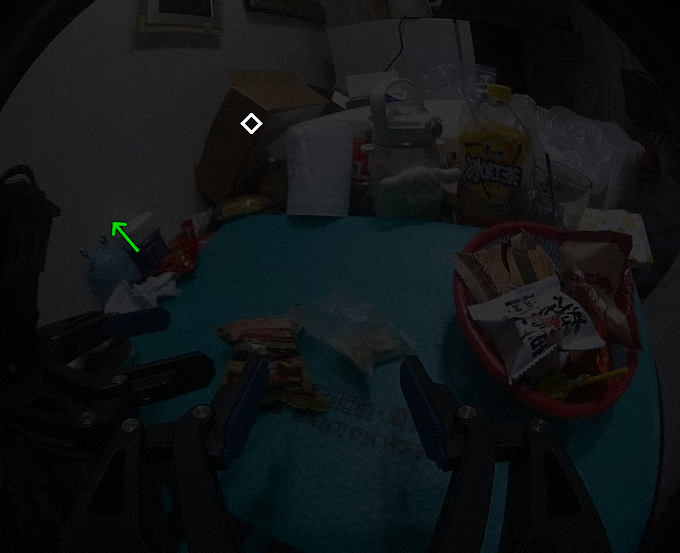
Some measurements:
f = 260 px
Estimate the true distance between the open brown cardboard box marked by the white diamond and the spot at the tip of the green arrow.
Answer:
27.8cm
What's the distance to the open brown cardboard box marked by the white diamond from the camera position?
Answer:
33.3cm
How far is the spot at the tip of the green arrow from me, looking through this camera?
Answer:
30.9cm
